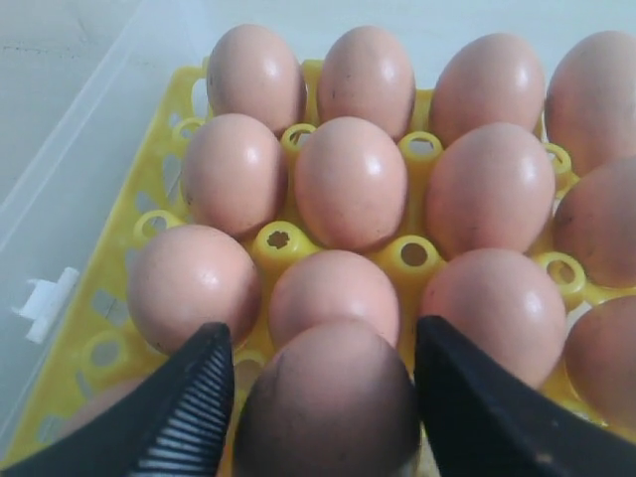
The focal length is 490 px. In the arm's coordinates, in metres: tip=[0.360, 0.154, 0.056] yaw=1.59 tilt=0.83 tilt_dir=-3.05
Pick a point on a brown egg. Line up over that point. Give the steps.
Brown egg: at (328, 406)
Going straight down, the gripper lands at: (323, 357)
Offset right in the picture ≈ 0.002 m
Offset up in the picture ≈ -0.014 m
Picture right, in the arm's axes = (cos(yaw), sin(yaw)) = (cos(1.59), sin(1.59)) = (-0.019, 1.000)
Picture up, in the arm's axes = (-sin(yaw), cos(yaw)) = (-1.000, -0.019)
Move = offset right × picture right + offset up × picture up = 0.002 × (-0.019, 1.000) + (-0.014) × (-1.000, -0.019) = (0.014, 0.002) m
Goal = tip + move = (0.360, 0.154) + (0.014, 0.002) = (0.374, 0.156) m
Distance to move = √(0.014² + 0.002²) = 0.014 m
Already lined up (within 0.02 m)? 0.014 < 0.02, so yes
